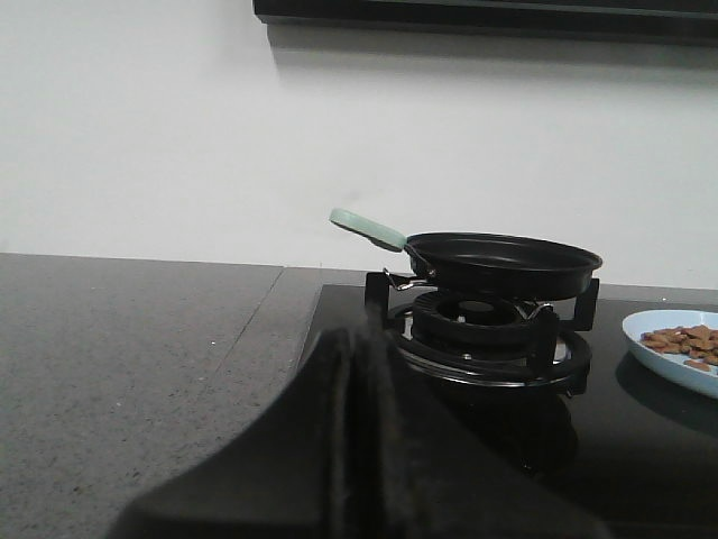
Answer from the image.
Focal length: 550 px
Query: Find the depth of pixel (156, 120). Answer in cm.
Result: 71.3
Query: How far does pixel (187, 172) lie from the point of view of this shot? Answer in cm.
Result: 72.9
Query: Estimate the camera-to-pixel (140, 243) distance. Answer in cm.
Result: 75.1
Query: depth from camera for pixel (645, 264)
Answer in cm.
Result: 75.2
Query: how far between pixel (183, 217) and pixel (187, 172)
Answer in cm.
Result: 6.1
